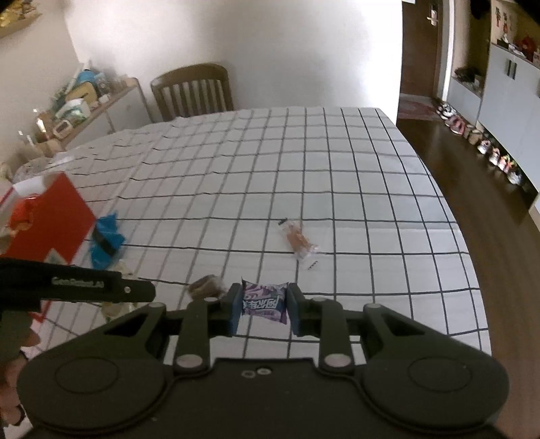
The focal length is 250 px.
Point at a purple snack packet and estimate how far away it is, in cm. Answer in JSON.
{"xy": [265, 302], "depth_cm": 12.6}
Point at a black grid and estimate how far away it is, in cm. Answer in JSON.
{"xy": [303, 168], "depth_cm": 35.1}
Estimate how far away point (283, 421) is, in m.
0.038
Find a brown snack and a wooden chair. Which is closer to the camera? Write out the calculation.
Brown snack: pixel (207, 286), depth ≈ 22.0 cm
Wooden chair: pixel (192, 91), depth ≈ 104.2 cm
Depths: 22.0 < 104.2
Answer: brown snack
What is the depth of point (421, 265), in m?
0.225
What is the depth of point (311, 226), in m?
0.281
